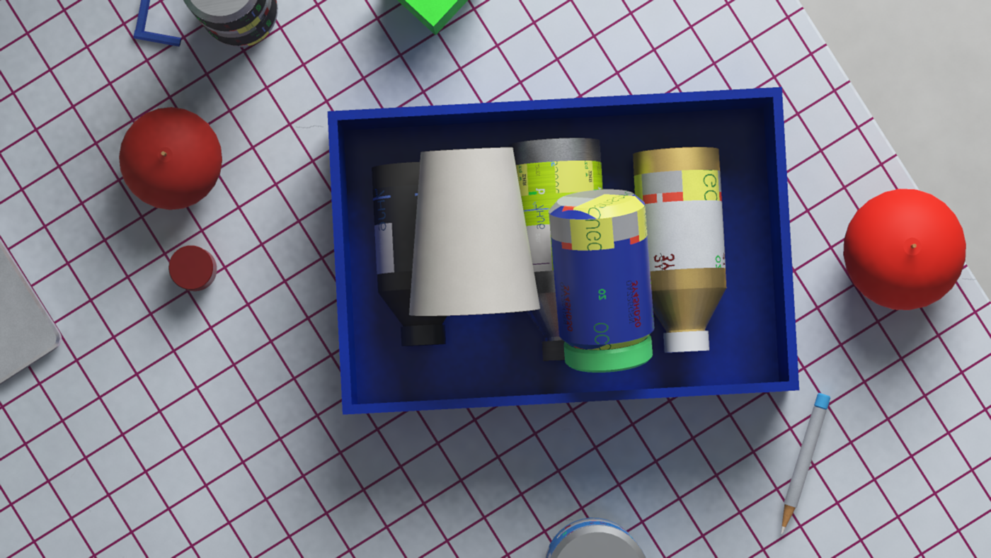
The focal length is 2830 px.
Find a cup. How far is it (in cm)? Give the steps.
Pixel: (471, 236)
Opposite edges: (466, 149), (474, 314)
Size in the image = sqrt((474 - 466)^2 + (314 - 149)^2) = 165 px
True size: about 10.5 cm
Distance from the camera = focal length * true size / size in the image = 2830 * 10.5 / 165 = 180.1 cm
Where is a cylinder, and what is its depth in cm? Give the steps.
Pixel: (192, 268)
Opposite edges: (171, 258), (214, 279)
Size in the image = sqrt((214 - 171)^2 + (279 - 258)^2) = 48 px
True size: about 3.2 cm
Distance from the camera = focal length * true size / size in the image = 2830 * 3.2 / 48 = 188.7 cm
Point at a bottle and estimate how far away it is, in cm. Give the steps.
Pixel: (683, 240)
Opposite edges: (675, 148), (687, 351)
Size in the image = sqrt((687 - 675)^2 + (351 - 148)^2) = 203 px
True size: about 13.6 cm
Distance from the camera = focal length * true size / size in the image = 2830 * 13.6 / 203 = 189.6 cm
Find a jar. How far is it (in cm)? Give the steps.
Pixel: (602, 280)
Opposite edges: (595, 190), (610, 371)
Size in the image = sqrt((610 - 595)^2 + (371 - 190)^2) = 182 px
True size: about 11.8 cm
Distance from the camera = focal length * true size / size in the image = 2830 * 11.8 / 182 = 183.5 cm
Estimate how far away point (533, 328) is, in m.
1.930
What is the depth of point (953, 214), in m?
1.881
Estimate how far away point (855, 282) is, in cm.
188.9
